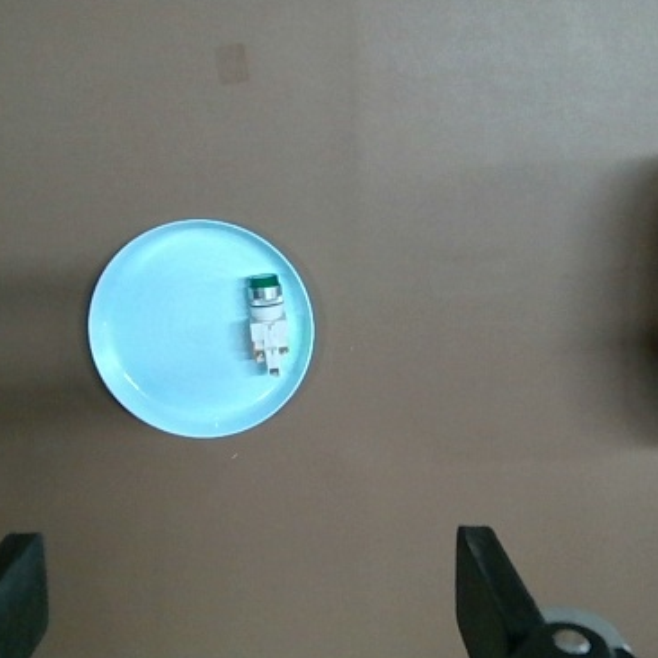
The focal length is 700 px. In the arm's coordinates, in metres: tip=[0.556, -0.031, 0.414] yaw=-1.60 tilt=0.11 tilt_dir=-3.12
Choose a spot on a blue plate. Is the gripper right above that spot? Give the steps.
Blue plate: at (171, 351)
Going straight down, the gripper lands at: (282, 262)
Gap right in the picture ~ -0.095 m
Gap up in the picture ~ -0.075 m
Picture right, in the arm's axes = (cos(yaw), sin(yaw)) = (cos(-1.60), sin(-1.60)) = (-0.029, -1.000)
Picture up, in the arm's axes = (-sin(yaw), cos(yaw)) = (1.000, -0.029)
Move = gap right * picture right + gap up * picture up = -0.095 * (-0.029, -1.000) + (-0.075) * (1.000, -0.029) = (-0.072, 0.097) m
New position = tip + move = (0.556, -0.031) + (-0.072, 0.097) = (0.484, 0.066) m
Distance to move = sqrt((-0.072)**2 + 0.097**2) = 0.121 m
Lined up (within 0.02 m)? 0.121 >= 0.02, so no
